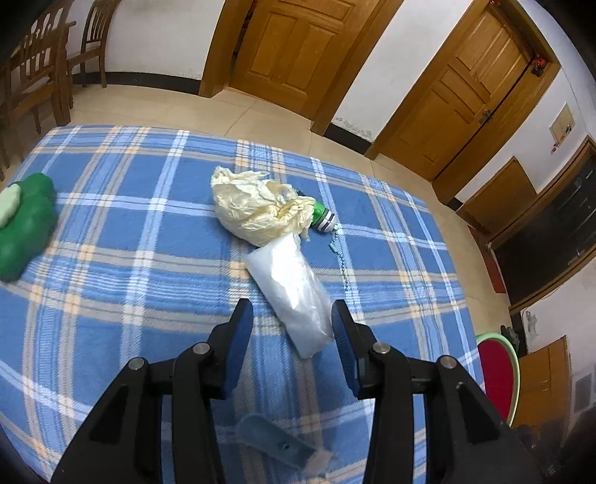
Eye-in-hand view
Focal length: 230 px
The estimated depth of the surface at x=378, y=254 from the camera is 206 mm.
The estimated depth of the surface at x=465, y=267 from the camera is 1380 mm.
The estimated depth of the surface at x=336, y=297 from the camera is 163 mm.
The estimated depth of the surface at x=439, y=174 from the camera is 1850 mm.
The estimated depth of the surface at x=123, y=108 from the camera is 983 mm.
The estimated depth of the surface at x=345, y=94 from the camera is 1235 mm.
